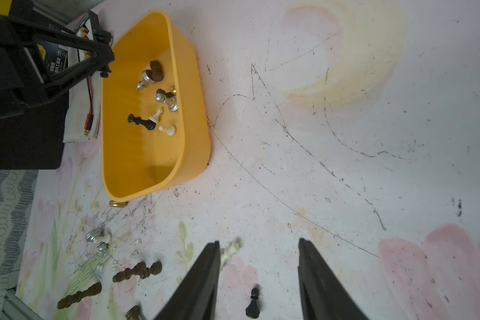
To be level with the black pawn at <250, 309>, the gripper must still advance 0.053 m.
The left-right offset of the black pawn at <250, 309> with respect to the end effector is 0.007 m to the left.
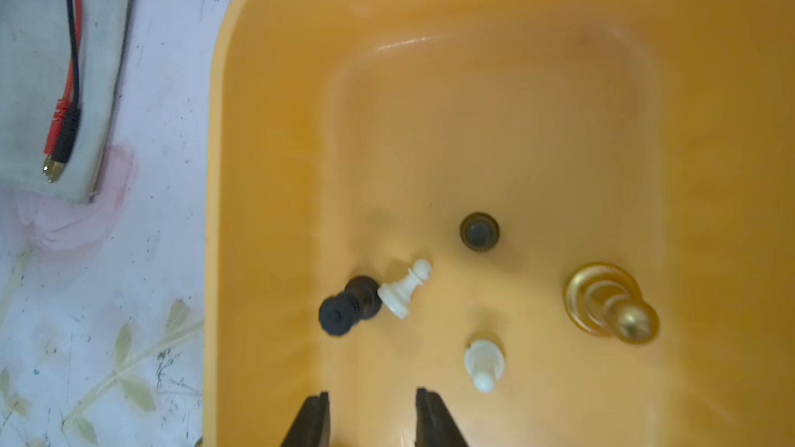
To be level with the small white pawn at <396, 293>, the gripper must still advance 0.061 m.
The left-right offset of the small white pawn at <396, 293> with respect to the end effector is 0.011 m to the right.
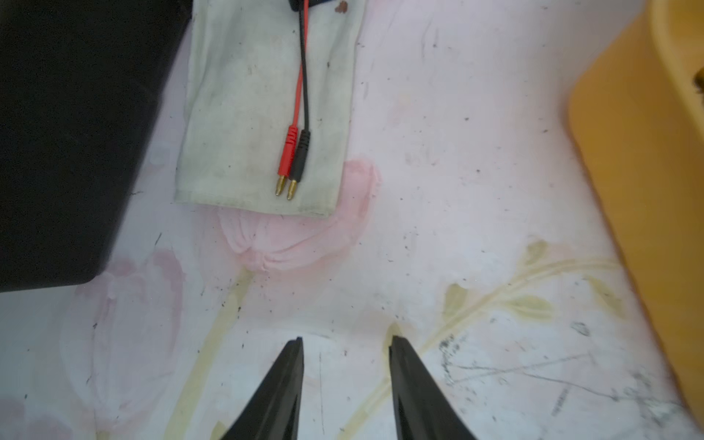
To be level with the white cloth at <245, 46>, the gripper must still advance 0.136 m.
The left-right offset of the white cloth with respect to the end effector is 0.069 m to the left.
